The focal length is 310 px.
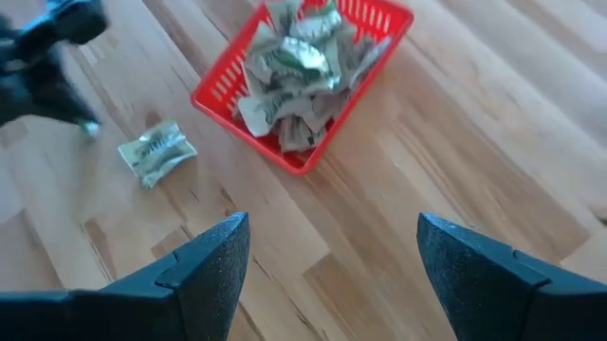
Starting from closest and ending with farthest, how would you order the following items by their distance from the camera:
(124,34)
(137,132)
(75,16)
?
1. (75,16)
2. (137,132)
3. (124,34)

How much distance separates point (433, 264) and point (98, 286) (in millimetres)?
313

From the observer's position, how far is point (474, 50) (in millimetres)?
279

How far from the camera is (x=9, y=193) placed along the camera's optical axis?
317 mm

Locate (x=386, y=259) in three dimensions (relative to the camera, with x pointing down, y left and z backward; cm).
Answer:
(7.2, -6.3, -25.5)

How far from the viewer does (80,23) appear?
0.736 feet

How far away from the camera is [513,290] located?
2.50 inches

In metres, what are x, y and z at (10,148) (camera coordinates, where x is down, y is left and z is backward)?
(-0.025, 0.321, -0.328)

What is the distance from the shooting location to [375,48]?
25.8cm

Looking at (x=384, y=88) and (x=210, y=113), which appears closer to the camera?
(x=210, y=113)

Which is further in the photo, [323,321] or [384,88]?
[384,88]

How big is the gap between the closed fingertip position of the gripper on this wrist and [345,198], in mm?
161

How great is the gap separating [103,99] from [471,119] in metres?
0.36

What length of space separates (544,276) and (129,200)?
0.32 metres

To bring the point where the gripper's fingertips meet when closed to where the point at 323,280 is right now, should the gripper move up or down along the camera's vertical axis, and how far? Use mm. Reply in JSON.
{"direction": "down", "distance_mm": 73}

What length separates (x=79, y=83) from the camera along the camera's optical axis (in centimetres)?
33.3

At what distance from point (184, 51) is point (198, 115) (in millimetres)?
76

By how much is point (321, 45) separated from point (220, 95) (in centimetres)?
9.5

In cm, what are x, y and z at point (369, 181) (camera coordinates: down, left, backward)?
(0.9, -5.2, -26.9)

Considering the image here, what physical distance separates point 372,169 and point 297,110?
8.2cm

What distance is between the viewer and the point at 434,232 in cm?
9.3

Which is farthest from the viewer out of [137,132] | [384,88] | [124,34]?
[124,34]

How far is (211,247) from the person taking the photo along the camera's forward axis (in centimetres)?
7.8

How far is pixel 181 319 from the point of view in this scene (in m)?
0.06

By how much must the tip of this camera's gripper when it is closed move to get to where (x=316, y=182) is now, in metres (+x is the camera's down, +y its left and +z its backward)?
(-0.009, 0.005, -0.167)

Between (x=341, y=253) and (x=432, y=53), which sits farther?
(x=432, y=53)

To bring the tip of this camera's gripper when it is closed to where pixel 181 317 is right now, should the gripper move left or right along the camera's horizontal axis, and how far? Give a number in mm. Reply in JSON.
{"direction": "left", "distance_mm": 36}
